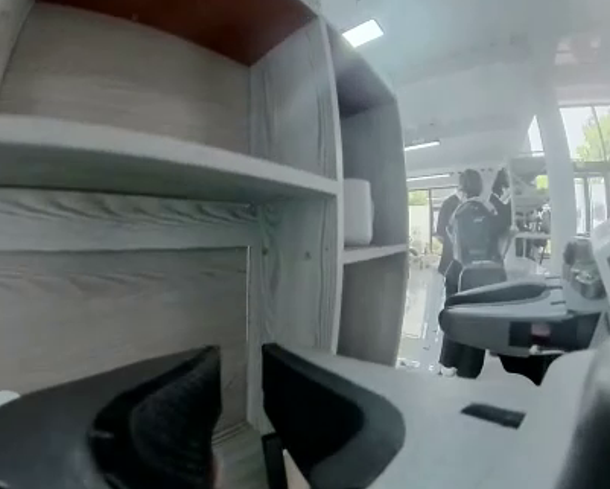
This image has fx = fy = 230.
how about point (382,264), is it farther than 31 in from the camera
no
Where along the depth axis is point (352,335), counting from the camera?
19.2 in
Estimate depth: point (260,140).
10.7 in
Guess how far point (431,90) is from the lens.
102.8 in
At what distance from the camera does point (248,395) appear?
12.1 in
